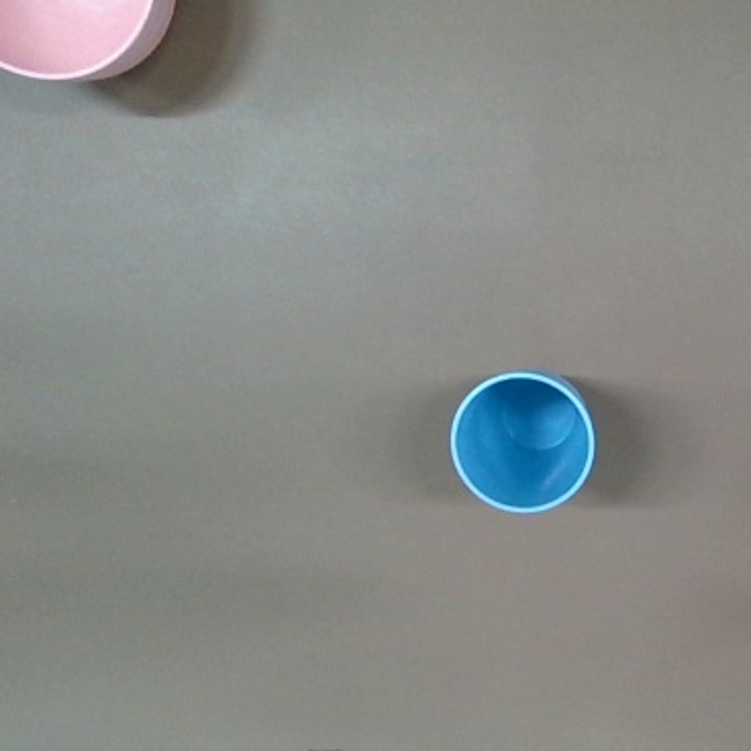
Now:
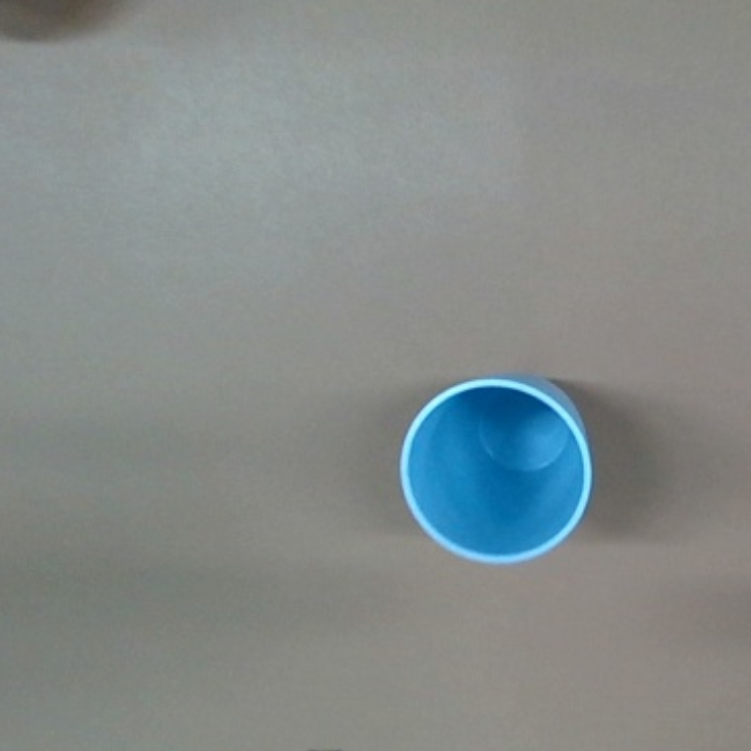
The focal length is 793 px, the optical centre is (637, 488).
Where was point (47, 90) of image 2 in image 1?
[168, 154]
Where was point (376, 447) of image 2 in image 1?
[421, 432]
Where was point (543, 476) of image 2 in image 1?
[554, 453]
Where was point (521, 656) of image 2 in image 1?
[537, 602]
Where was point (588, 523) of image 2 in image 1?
[588, 491]
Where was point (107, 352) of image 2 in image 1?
[206, 357]
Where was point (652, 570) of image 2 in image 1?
[643, 530]
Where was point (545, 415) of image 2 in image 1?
[559, 402]
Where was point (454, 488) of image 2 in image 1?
[486, 460]
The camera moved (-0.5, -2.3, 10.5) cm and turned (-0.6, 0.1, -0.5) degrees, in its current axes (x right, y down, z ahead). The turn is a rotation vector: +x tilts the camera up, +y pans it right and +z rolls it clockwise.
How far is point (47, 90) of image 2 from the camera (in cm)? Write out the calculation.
In image 1: (168, 154)
Lens distortion: small
With the camera's turn undone = (168, 154) rotated by (0.6, -0.1, 0.5) degrees = (167, 140)
Shift in x = 167 − 47 = 120 px
Pixels from centre = 167 − 637 = -470 px
Depth = (focal length × move right − pixels from centre × move ahead) ÷ shift = (793 × (-0.5) − (-470) × 10.5) ÷ 120 = (-396.5 − (-4935)) ÷ 120 = 4538.5 ÷ 120 = 37.8 cm
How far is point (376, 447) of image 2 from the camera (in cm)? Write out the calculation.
In image 1: (421, 432)
Lens distortion: small
With the camera's turn undone = (421, 432) rotated by (0.6, -0.1, 0.5) degrees = (420, 422)
Shift in x = 420 − 376 = 44 px
Pixels from centre = 420 − 637 = -217 px
Depth = (focal length × move right − pixels from centre × move ahead) ÷ shift = (793 × (-0.5) − (-217) × 10.5) ÷ 44 = (-396.5 − (-2278.5)) ÷ 44 = 1882 ÷ 44 = 42.8 cm
